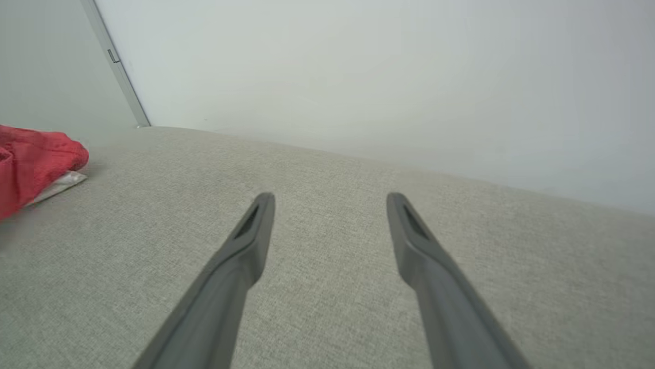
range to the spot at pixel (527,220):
25.9 cm
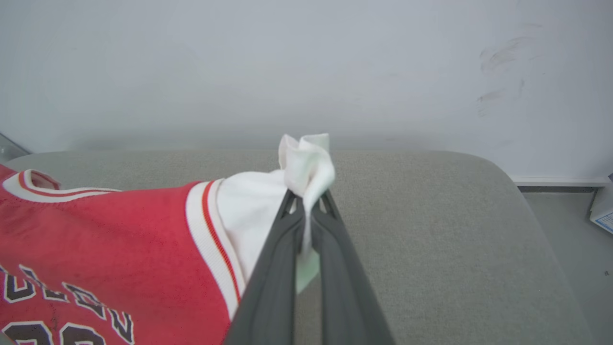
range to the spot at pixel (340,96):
45.0 cm
